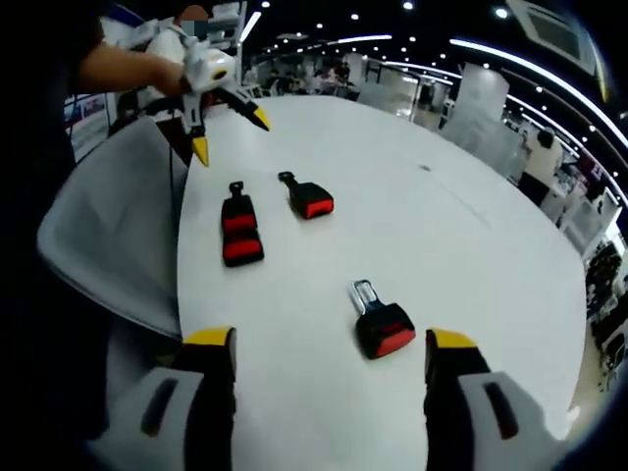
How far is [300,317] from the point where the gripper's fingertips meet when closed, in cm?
8.7

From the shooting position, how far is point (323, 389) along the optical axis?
0.508 ft

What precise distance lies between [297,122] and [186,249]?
0.716m

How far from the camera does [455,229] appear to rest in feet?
1.103

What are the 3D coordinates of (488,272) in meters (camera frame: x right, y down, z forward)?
(0.285, 0.054, 0.264)

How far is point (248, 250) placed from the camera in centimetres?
23.4

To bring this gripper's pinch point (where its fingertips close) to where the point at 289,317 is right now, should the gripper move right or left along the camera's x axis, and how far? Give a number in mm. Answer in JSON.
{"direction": "left", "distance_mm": 35}

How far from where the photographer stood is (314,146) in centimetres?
54.8

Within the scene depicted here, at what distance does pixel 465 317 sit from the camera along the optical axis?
0.686 ft

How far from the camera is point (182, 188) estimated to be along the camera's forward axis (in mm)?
398

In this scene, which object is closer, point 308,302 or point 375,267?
point 308,302

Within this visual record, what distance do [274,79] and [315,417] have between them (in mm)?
5561

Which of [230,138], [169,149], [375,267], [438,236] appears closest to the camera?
[375,267]

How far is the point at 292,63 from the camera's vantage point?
3.672m

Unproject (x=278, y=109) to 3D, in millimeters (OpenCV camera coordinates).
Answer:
(-237, -742, 991)

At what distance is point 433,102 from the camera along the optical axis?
344.4cm

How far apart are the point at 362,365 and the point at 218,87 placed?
436 mm

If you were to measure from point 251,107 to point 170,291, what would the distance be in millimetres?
293

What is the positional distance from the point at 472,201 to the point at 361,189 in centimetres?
31.7

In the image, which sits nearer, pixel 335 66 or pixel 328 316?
pixel 328 316

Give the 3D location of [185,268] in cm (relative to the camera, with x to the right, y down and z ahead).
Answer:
(-17.8, 3.7, 23.3)

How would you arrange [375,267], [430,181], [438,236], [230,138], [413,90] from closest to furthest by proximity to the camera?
[375,267]
[438,236]
[430,181]
[230,138]
[413,90]

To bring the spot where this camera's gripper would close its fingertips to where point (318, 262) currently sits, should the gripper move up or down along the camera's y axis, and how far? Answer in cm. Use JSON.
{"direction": "up", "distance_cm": 3.4}

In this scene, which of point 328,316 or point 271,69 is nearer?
point 328,316

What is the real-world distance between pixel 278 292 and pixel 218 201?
0.218 metres

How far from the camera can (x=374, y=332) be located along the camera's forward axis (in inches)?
6.96

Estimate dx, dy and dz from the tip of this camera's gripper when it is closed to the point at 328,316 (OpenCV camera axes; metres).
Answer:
(0.005, 0.019, 0.084)
